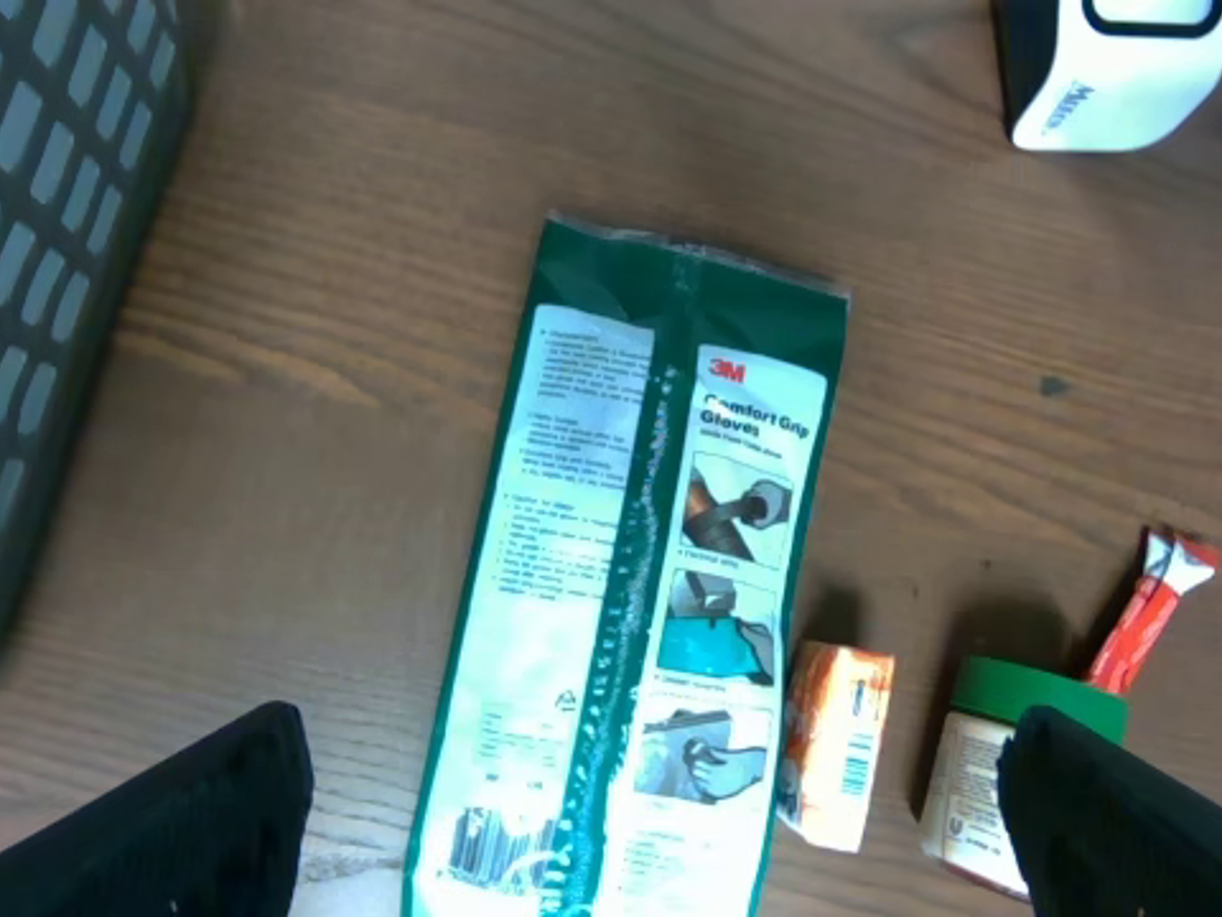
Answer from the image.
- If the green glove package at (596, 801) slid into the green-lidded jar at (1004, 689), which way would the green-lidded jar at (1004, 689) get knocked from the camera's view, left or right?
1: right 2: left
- 1
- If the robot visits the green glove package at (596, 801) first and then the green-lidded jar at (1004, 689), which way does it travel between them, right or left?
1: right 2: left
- 1
